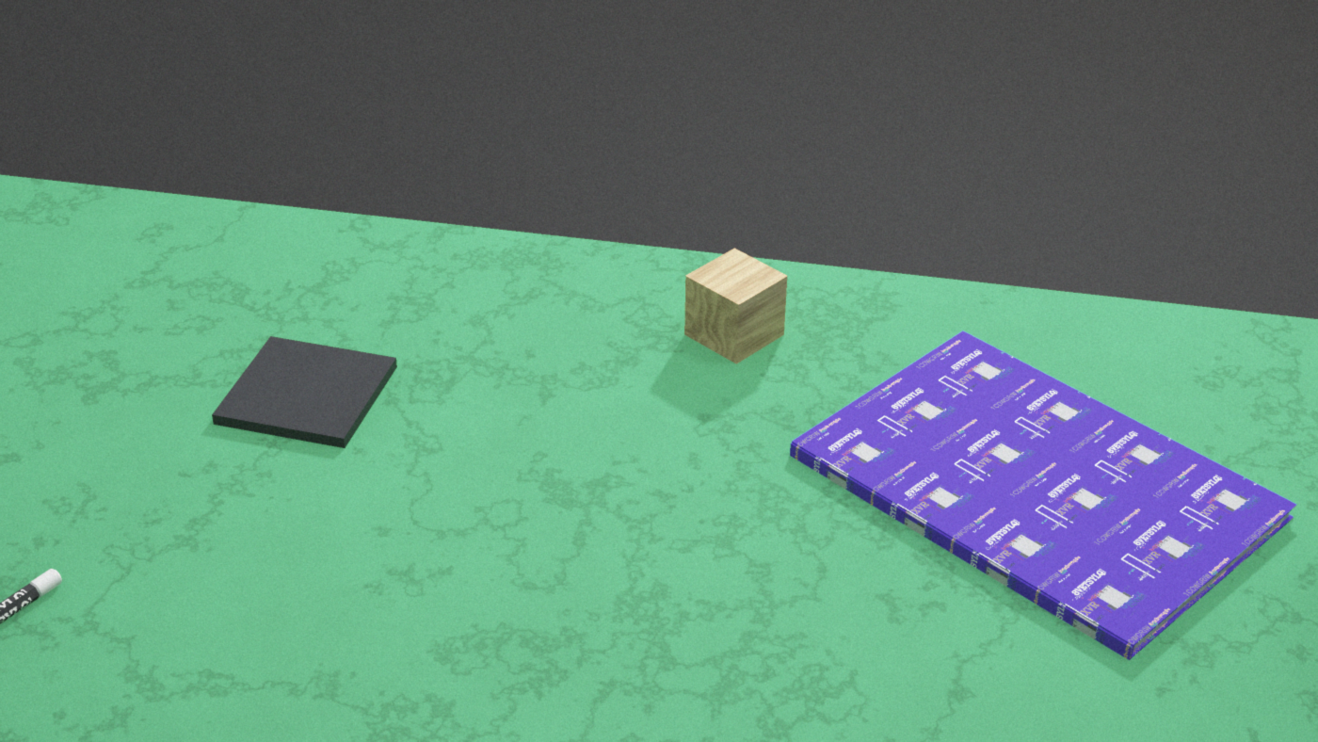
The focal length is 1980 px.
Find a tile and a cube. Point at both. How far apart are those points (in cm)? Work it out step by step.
Tile: at (305, 392), depth ≈ 107.1 cm
Cube: at (735, 305), depth ≈ 108.5 cm
Gap in the image plane ≈ 23.8 cm
Depth gap = 108.5 − 107.1 = 1.4 cm
Total distance = √(gap in the image plane² + depth gap²) = √(23.8² + 1.4²) = 23.8 cm
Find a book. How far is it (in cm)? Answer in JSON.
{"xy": [1046, 490], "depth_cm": 100.6}
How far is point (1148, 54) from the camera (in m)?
2.828
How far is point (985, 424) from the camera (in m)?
1.049
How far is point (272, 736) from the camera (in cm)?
87.7
